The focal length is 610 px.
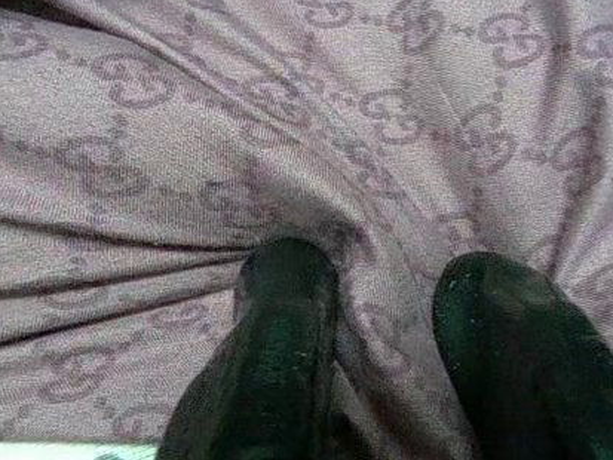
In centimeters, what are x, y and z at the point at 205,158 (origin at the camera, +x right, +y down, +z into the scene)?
(-1.6, -1.1, 9.6)

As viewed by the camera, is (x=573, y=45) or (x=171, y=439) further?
(x=573, y=45)

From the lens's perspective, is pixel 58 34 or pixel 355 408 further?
pixel 58 34

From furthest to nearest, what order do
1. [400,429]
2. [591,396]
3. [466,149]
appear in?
[466,149]
[400,429]
[591,396]

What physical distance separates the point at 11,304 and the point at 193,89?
4.5 centimetres

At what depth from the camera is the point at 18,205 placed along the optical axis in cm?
9.7

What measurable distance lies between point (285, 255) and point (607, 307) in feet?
0.169

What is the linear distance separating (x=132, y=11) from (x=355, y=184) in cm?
4.8

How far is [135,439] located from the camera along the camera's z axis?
91mm

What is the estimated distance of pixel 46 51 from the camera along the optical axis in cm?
10.0

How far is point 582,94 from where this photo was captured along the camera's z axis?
9.7 centimetres

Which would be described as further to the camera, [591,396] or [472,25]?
[472,25]

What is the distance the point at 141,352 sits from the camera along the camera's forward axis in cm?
9.9

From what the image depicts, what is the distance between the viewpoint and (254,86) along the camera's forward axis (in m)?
0.104

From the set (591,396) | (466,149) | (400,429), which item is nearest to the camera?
(591,396)

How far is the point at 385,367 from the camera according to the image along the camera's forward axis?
83mm

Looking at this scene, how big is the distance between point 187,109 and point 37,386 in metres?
0.049

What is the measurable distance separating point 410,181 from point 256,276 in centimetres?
3.2

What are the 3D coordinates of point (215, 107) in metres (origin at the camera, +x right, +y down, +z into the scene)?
(-0.014, -0.020, 0.099)

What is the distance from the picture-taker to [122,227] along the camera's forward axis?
0.098 meters

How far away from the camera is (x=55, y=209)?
9.7 cm

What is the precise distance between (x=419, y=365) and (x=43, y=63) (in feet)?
0.243

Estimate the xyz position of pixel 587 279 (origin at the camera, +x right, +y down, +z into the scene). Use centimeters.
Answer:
(4.5, 0.8, 9.4)
